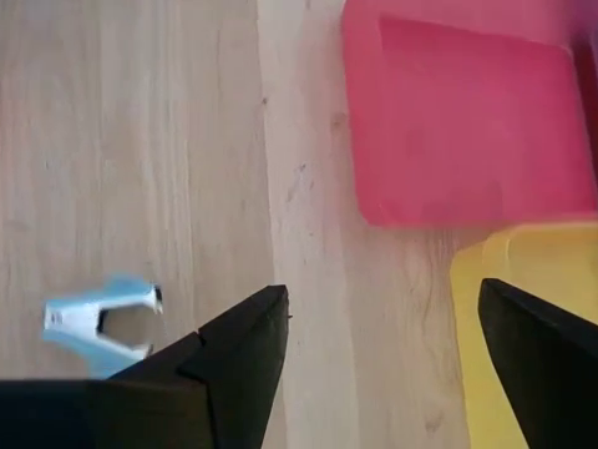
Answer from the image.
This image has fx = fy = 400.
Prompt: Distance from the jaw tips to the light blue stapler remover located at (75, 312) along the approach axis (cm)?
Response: 7.3 cm.

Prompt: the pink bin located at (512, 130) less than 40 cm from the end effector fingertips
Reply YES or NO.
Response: YES.

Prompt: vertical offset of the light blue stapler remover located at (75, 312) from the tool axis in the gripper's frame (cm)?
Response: Down by 5.3 cm.

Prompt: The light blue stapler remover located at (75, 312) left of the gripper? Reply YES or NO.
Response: YES.

